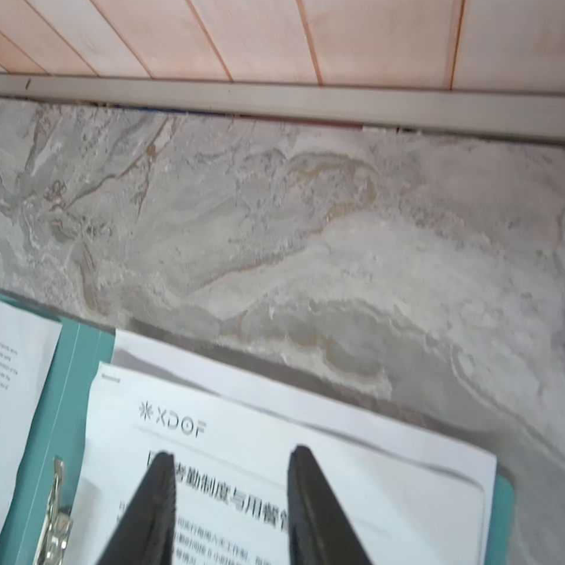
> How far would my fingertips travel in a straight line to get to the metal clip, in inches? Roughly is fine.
8 in
